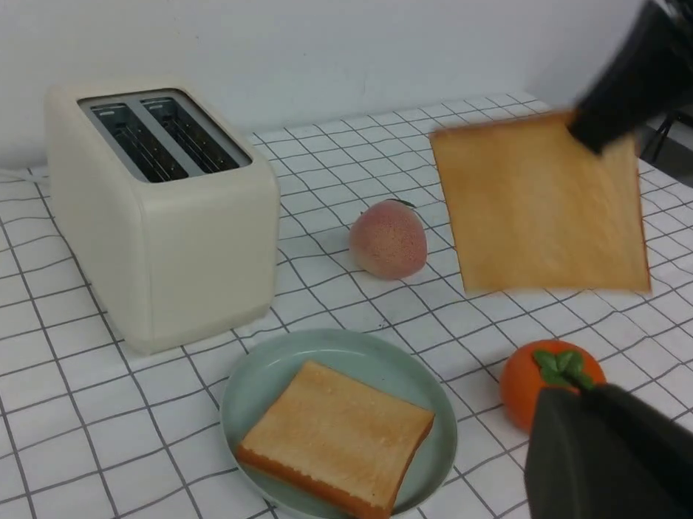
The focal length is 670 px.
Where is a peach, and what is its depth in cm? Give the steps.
Pixel: (388, 238)
Edges: (376, 203), (399, 279)
Size in pixels = sqrt((399 - 376)^2 + (279 - 203)^2) = 79 px
Actual size ≈ 7.9 cm
Depth = focal length * actual size / size in pixels = 670 * 7.9 / 79 = 67.0 cm
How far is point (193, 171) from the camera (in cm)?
50.5
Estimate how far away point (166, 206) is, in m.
0.46
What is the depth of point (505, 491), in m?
0.50
